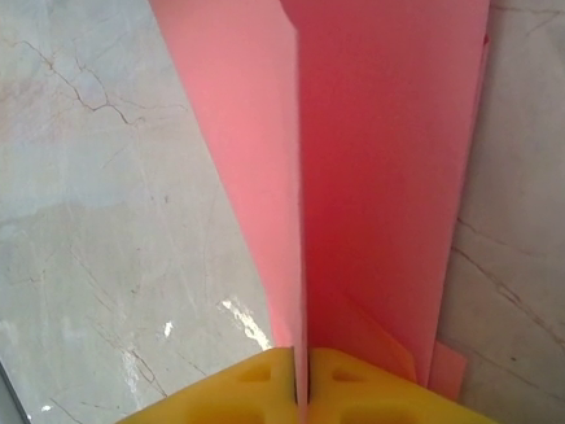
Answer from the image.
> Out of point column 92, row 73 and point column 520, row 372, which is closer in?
point column 520, row 372
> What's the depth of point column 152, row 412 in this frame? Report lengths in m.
0.069 m
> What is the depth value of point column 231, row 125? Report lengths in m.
0.104 m
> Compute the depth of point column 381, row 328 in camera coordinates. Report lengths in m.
0.083 m
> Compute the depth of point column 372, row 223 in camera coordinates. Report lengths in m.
0.081 m
